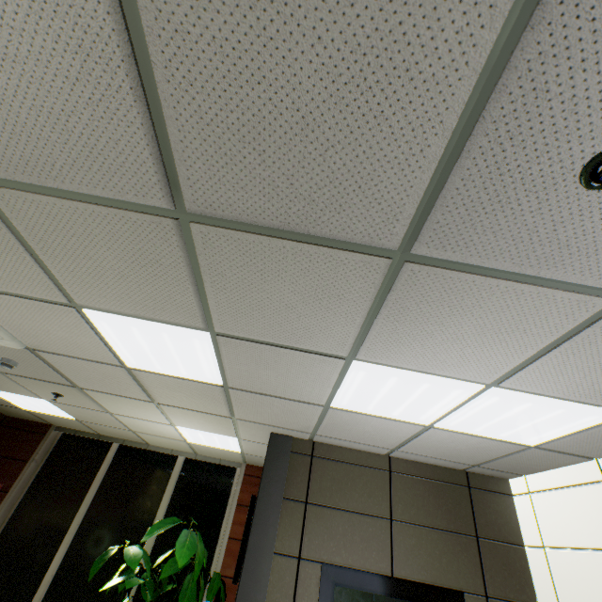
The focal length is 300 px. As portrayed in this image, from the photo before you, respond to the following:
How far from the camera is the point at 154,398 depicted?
11.8 feet

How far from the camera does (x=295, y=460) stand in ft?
12.4

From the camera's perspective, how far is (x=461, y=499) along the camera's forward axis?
145 inches

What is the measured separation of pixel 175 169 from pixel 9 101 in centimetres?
59

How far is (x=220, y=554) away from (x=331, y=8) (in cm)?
691

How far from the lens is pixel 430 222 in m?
1.19

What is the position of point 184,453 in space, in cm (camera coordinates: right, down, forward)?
(-235, 309, 608)

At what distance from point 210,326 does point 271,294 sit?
2.17 ft

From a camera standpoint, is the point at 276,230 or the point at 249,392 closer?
the point at 276,230

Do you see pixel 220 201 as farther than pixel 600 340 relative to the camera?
No

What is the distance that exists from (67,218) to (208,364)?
150 centimetres

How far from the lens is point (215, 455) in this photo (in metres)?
5.92

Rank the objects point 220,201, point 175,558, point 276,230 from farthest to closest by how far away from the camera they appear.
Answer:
1. point 175,558
2. point 276,230
3. point 220,201

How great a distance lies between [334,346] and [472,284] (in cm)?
93

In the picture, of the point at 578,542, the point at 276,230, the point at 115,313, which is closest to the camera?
the point at 276,230

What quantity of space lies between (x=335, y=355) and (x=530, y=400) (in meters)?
1.45

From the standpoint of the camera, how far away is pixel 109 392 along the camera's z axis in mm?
3723

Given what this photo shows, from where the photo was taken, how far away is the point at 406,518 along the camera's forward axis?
3.51m

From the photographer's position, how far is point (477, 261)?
1.30 m

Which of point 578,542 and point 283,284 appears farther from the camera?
point 578,542

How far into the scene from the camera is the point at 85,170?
126 centimetres

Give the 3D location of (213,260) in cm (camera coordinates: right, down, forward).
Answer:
(-46, -21, 156)

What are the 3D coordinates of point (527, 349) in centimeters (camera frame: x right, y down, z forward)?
(129, 28, 172)
